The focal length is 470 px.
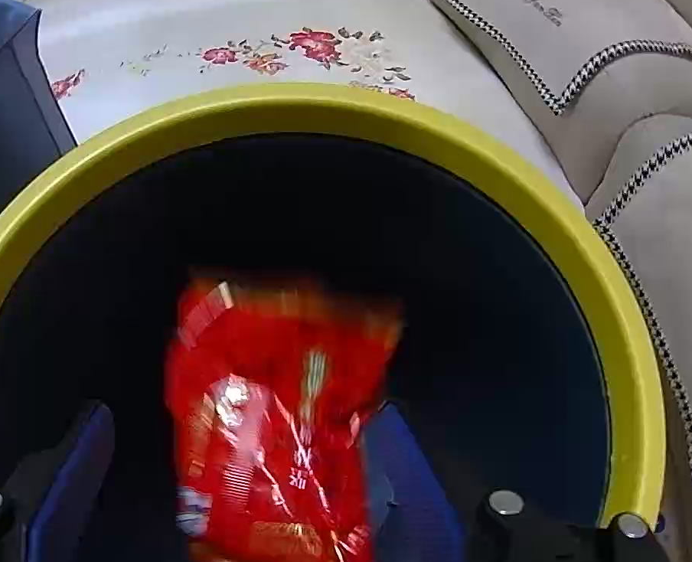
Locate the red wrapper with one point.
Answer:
[281,439]

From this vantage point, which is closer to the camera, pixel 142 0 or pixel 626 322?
pixel 626 322

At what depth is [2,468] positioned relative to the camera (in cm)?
11.6

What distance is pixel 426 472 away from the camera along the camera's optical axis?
0.288 feet

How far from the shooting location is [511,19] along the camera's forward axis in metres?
0.781

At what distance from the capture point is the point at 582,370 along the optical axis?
0.485 feet

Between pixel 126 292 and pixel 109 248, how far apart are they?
0.022 meters

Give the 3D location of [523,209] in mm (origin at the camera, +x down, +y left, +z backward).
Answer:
(-25, -63, -156)

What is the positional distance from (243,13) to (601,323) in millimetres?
1137

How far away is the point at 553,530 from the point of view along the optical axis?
0.230ft

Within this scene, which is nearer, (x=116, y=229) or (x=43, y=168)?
(x=116, y=229)

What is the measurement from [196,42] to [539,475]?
1.065 metres

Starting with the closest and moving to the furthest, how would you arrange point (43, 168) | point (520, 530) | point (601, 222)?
point (520, 530)
point (43, 168)
point (601, 222)

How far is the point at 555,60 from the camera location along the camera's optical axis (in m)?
0.710

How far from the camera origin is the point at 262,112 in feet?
0.523

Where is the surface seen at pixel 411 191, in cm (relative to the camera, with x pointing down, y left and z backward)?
(-3.4, -2.6, -17.7)

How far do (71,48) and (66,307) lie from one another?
3.659 ft

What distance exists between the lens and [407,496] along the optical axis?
9.2 cm
